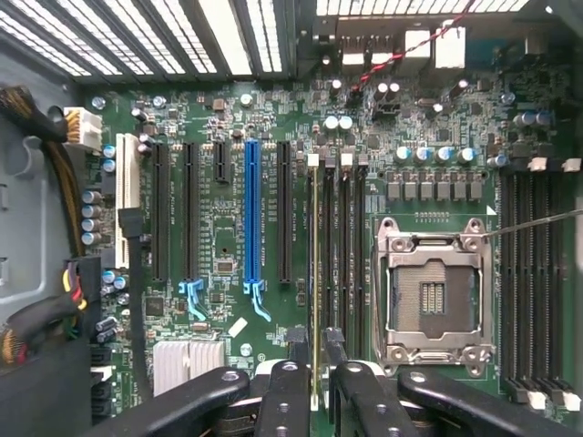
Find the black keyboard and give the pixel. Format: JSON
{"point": null}
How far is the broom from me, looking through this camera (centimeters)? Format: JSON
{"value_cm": null}
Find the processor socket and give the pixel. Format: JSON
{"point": [434, 291]}
